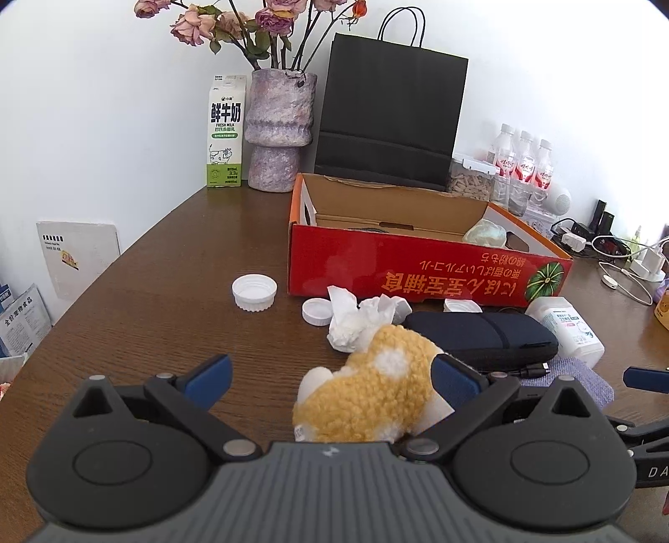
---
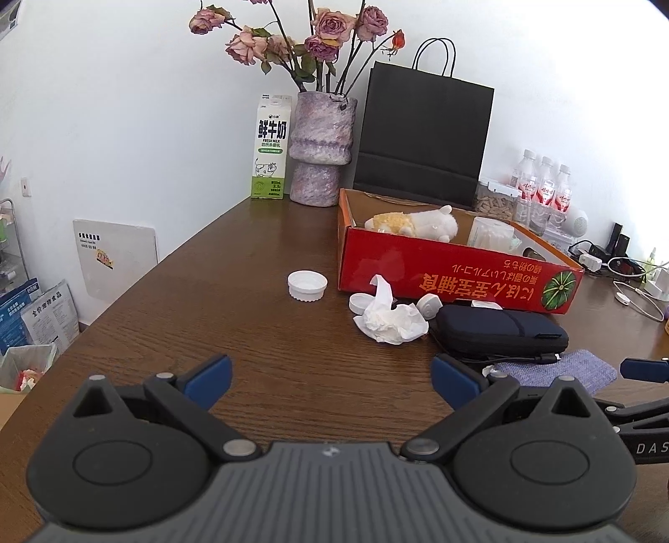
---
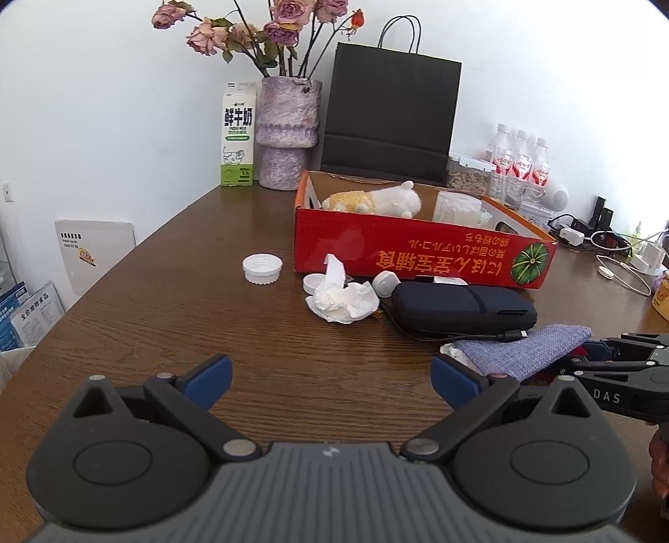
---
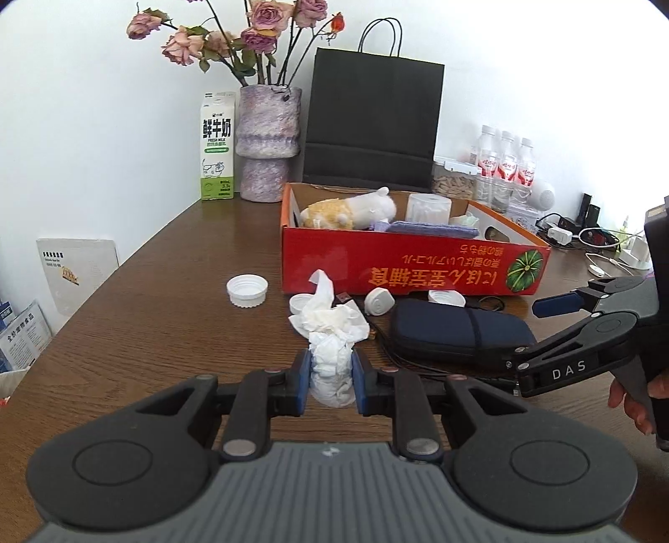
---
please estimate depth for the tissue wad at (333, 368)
136mm

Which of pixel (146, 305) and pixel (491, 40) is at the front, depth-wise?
Pixel (146, 305)

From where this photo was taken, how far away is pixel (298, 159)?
622mm

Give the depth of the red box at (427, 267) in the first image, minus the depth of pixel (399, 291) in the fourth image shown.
-44mm

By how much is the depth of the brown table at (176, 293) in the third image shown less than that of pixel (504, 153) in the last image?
333mm

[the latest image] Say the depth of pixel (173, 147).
652mm

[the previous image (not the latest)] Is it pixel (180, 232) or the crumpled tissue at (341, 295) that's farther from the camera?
Pixel (180, 232)

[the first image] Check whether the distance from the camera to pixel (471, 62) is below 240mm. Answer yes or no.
No

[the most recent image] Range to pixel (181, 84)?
576mm

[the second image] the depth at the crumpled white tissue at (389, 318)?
271mm

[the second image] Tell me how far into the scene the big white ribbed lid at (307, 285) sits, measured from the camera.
319mm

